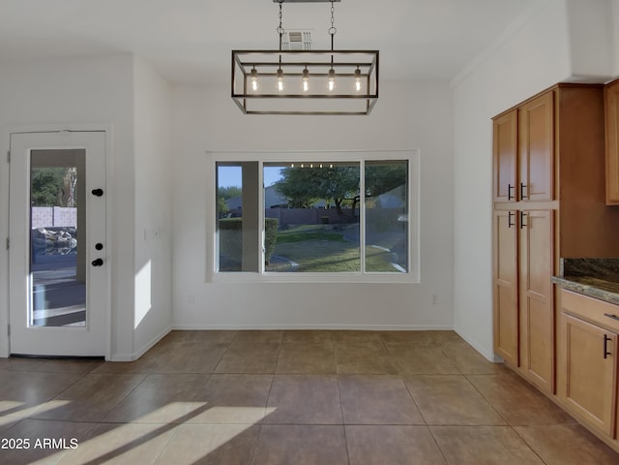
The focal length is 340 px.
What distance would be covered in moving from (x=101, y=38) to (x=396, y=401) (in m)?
3.81

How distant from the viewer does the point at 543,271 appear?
2.46m

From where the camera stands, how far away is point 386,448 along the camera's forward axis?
198cm

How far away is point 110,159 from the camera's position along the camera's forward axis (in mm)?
3137

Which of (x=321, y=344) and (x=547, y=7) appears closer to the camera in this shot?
(x=547, y=7)

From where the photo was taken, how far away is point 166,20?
2.69 meters

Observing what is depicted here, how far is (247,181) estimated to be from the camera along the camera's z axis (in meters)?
4.09

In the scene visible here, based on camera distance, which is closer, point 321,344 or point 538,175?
point 538,175

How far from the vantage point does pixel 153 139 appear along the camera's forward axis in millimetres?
3527

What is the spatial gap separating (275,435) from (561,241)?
2.29m

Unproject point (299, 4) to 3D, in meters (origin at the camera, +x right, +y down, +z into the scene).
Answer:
(-0.07, -1.67, 2.47)

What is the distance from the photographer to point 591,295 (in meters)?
2.00

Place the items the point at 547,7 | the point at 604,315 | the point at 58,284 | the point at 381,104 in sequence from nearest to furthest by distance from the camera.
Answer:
the point at 604,315 → the point at 547,7 → the point at 58,284 → the point at 381,104

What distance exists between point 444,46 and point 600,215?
1926 mm

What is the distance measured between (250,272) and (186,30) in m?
2.54

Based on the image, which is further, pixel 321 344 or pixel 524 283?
pixel 321 344

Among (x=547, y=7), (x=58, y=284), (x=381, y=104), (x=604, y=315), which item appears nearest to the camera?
(x=604, y=315)

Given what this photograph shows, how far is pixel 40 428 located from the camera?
2.18 metres

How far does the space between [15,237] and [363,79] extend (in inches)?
148

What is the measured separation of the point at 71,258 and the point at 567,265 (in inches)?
162

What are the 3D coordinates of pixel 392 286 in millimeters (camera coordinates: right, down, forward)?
(972, 631, 3963)

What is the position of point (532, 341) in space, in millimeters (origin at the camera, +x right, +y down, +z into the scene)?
(1692, 826, 2559)

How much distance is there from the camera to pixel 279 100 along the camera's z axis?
3.90 metres
